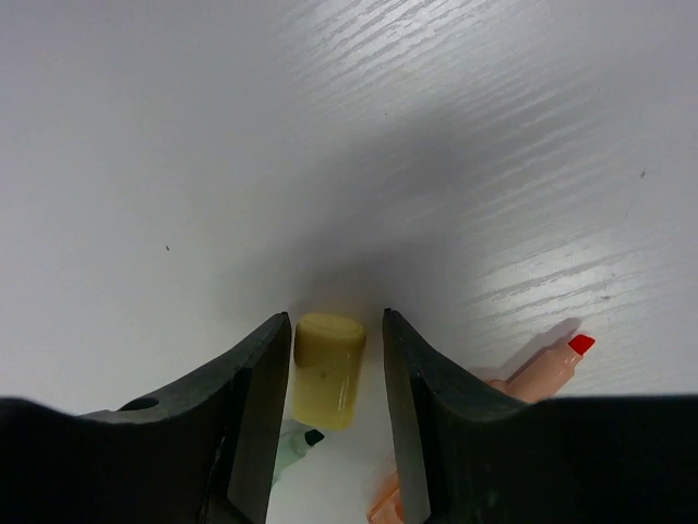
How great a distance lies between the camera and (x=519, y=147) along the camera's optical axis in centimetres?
12.7

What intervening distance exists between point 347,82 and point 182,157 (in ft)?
0.197

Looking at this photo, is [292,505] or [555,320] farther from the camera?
[292,505]

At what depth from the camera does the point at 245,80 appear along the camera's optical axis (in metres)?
0.131

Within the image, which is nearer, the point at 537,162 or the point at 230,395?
the point at 230,395

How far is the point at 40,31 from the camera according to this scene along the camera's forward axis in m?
0.134

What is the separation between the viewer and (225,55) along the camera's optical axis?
12.9 cm

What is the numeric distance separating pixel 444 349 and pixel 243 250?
8.0 centimetres

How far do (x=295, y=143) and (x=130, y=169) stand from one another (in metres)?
0.060

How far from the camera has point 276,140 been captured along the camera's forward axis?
0.446 feet

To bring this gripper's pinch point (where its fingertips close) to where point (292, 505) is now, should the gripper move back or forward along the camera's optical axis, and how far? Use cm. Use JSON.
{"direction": "forward", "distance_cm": 4.6}

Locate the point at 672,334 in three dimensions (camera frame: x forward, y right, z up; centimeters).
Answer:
(14.0, 10.6, -2.3)

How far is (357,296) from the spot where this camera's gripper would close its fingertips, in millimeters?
11

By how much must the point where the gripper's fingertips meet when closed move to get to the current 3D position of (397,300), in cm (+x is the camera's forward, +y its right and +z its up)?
(0.1, 2.1, 0.7)

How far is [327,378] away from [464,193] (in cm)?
7.3

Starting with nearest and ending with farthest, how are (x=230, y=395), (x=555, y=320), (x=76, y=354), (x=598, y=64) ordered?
1. (x=230, y=395)
2. (x=598, y=64)
3. (x=555, y=320)
4. (x=76, y=354)

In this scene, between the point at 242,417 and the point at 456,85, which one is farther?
the point at 456,85

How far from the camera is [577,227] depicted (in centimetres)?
13.2

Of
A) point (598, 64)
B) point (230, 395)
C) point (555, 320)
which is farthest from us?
point (555, 320)

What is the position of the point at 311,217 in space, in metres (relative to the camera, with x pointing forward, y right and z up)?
(0.144, -0.013, 0.016)

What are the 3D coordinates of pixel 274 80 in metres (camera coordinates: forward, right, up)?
(0.130, -0.023, 0.056)

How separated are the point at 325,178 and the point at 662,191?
0.101 meters

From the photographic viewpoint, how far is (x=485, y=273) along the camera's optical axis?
0.142 m

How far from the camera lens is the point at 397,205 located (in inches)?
5.44

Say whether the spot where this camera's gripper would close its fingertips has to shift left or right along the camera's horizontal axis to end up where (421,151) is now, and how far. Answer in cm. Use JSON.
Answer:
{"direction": "right", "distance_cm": 2.7}

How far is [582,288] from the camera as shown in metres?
0.139

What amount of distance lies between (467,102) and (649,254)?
0.242 ft
